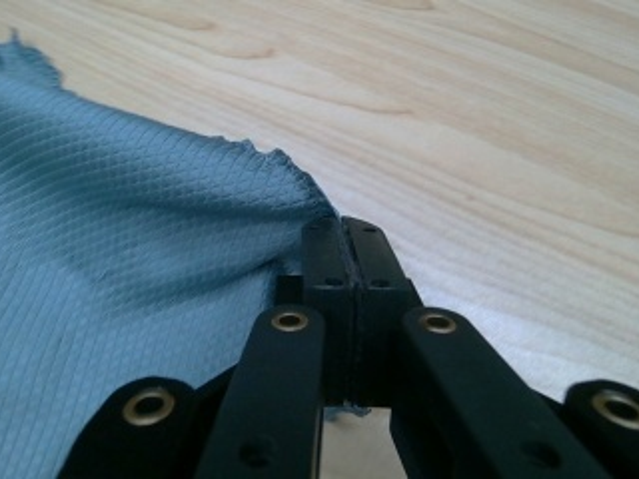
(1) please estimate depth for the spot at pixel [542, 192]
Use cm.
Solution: 15.7 cm
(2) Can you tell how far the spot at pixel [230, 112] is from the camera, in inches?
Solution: 6.8 in
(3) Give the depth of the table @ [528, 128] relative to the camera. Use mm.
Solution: 169 mm
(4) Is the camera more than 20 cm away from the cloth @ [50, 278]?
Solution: no
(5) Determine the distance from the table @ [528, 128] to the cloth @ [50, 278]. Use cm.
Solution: 17.1 cm
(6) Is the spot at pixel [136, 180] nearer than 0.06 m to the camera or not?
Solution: no
